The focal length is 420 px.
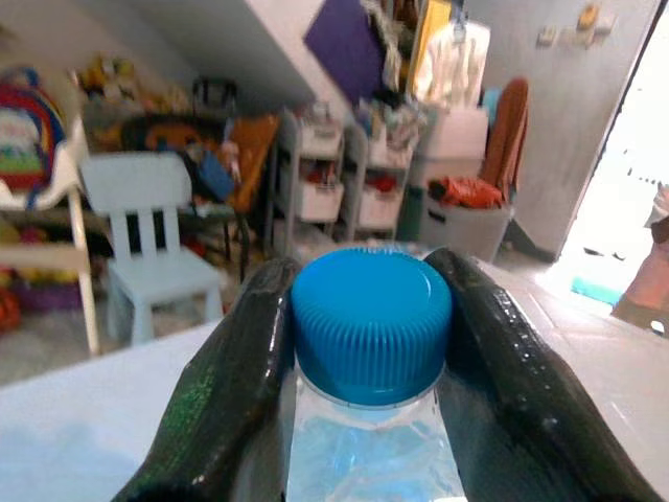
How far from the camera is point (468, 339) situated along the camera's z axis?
0.07m

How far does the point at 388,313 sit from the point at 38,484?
282 mm

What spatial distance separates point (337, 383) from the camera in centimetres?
7.4

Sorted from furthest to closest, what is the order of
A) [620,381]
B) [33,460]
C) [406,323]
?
[620,381] > [33,460] > [406,323]

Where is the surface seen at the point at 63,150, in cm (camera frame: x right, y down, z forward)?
(-79.2, -27.6, 124.3)

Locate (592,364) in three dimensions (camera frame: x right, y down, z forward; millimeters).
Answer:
(292, 136, 480)

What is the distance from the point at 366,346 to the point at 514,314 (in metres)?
0.03

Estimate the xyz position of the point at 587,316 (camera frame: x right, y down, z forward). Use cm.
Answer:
(35.6, 10.1, 59.4)

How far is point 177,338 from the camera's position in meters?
0.39

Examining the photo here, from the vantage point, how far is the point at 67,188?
1.23 metres

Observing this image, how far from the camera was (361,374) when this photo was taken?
0.235ft

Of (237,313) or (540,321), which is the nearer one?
(237,313)

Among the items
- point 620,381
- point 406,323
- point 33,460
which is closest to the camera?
point 406,323

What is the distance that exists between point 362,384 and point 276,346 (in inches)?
0.65

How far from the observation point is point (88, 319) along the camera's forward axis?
1.25 metres

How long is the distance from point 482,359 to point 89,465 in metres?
0.29

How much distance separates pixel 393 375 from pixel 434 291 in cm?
1.7

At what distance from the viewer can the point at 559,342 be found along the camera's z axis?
51.4 centimetres

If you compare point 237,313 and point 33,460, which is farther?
point 33,460

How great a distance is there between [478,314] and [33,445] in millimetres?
313

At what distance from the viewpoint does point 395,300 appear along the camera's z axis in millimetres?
76

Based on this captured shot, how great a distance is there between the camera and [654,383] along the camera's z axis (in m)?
0.46
